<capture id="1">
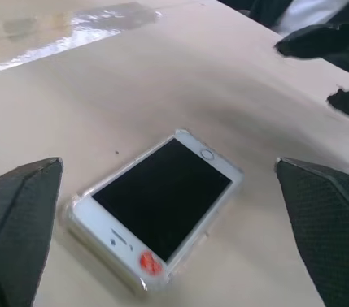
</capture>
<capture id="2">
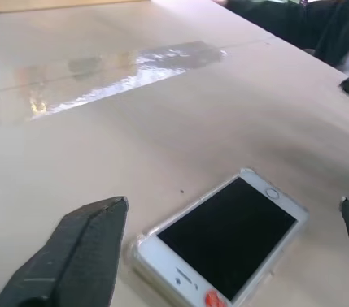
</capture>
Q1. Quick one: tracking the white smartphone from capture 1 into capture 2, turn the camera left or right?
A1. right

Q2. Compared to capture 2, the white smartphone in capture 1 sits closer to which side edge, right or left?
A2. left

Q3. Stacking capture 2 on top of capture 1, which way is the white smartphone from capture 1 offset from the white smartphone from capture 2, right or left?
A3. left

